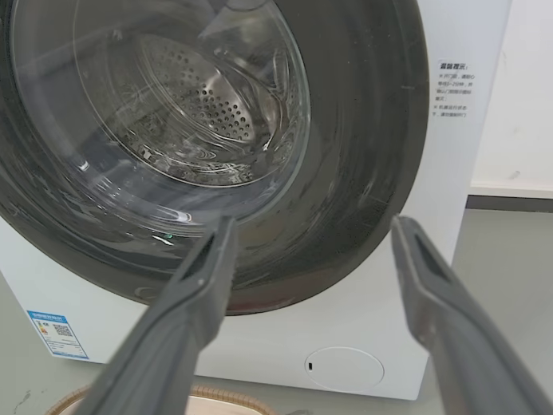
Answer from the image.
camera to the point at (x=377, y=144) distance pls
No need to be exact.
33 cm.
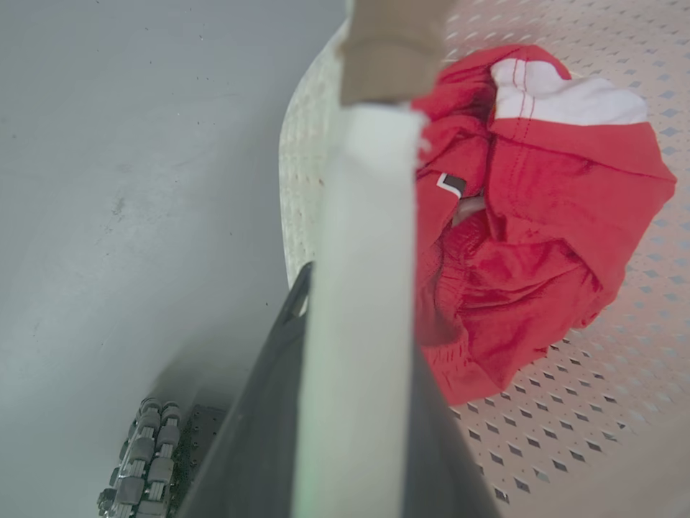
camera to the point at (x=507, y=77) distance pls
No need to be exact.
20 cm.
